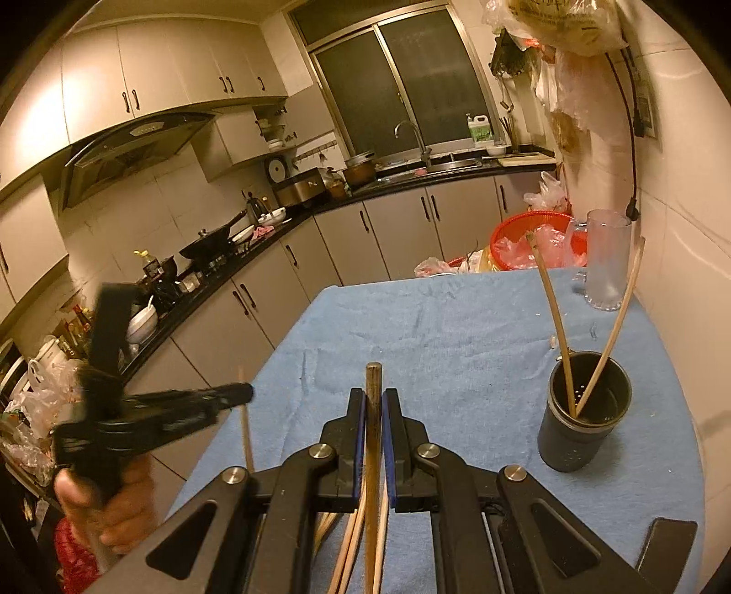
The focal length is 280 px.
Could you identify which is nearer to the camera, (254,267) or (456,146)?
(254,267)

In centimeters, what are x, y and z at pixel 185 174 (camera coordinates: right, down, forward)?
(-114.9, -93.0, 129.9)

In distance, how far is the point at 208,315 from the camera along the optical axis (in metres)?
1.01

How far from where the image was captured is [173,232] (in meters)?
1.28

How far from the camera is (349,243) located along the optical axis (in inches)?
66.48

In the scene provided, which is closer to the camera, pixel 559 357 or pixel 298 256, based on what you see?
pixel 559 357

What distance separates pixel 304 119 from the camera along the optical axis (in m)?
1.68

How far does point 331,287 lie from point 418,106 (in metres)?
1.68

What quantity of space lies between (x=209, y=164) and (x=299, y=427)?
5.841ft

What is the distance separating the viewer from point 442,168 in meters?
1.39

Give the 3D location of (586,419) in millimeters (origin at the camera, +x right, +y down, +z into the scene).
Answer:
(223, 99, 213)

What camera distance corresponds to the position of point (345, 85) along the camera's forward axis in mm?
1513

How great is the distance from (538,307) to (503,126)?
160.4 cm

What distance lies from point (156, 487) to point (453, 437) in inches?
42.80

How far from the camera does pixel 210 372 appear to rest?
1.00 meters

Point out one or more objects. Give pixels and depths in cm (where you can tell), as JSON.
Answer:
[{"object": "holder cup", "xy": [585, 414], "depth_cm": 21.2}, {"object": "dark-tipped chopstick", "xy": [373, 379], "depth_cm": 12.0}, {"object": "clear glass mug", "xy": [608, 261]}, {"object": "red basket", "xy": [530, 238], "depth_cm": 20.4}]

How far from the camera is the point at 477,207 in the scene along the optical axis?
1.28 metres

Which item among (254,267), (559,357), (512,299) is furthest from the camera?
(254,267)
